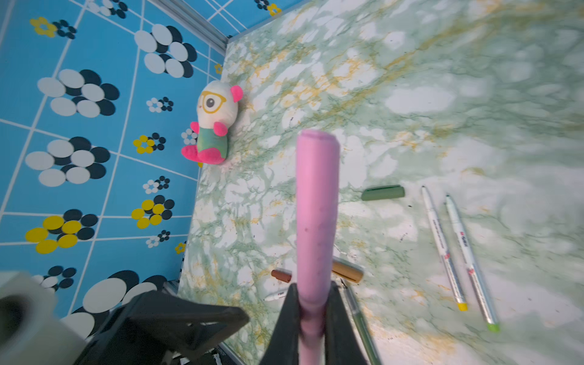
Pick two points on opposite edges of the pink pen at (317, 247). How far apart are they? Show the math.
Physical size ≈ 1.1 cm
Opposite edges: (296, 247), (332, 247)
Size in the image = 332 − 296 = 36 px
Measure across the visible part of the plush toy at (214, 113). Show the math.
Physical size ≈ 18.7 cm
Opposite edges: (201, 162), (223, 82)
Size in the image = √((223 − 201)² + (162 − 82)²) = 83 px
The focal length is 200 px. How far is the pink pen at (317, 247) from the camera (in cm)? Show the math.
Depth = focal length × physical size ÷ size in the image = 200 × 1.1 ÷ 36 = 6.1 cm
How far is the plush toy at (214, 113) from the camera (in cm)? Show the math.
Depth = focal length × physical size ÷ size in the image = 200 × 18.7 ÷ 83 = 45.1 cm
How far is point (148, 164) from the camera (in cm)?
55.1
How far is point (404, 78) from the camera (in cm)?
29.7
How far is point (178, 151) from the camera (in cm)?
60.9
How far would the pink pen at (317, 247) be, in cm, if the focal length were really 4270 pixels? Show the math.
Depth = focal length × physical size ÷ size in the image = 4270 × 1.1 ÷ 36 = 130.5 cm
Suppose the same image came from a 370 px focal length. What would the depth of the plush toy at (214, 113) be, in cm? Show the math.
Depth = focal length × physical size ÷ size in the image = 370 × 18.7 ÷ 83 = 83.4 cm
